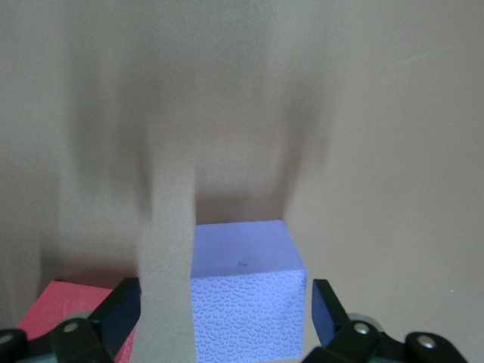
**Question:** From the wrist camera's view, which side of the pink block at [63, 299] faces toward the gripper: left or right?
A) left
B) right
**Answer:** B

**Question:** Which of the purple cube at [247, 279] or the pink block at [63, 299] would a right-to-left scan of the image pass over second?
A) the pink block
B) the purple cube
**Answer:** A

